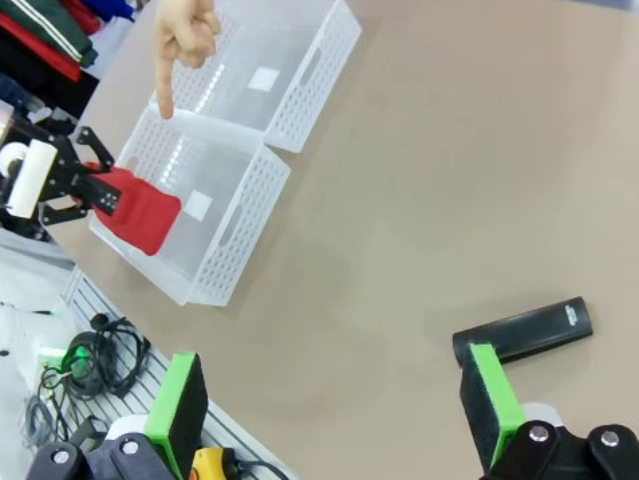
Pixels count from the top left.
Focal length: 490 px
<question>Which object, the surface at (634, 4) or the surface at (529, 346), has more distance to the camera?</question>
<answer>the surface at (634, 4)</answer>
<question>Identify whichever of the surface at (19, 256) and the surface at (243, 67) lies farther from the camera.</question>
<answer>the surface at (19, 256)</answer>
<question>How far is the surface at (228, 385) away from the surface at (299, 201)? Round it. Say it as you would aloud.</question>
<answer>twenty-four centimetres</answer>
<question>Is the surface at (28, 188) more remote from the camera than the surface at (299, 201)? Answer yes or no.</question>
<answer>no</answer>
<question>Based on this photo, what's the distance between the surface at (28, 188) and the surface at (19, 256)? Round it. Say it as you would aloud.</question>
<answer>one hundred ninety-five centimetres</answer>
<question>From the camera, how far is the surface at (228, 385)? Round it. Say it as you would aloud.</question>
<answer>fifty-six centimetres</answer>
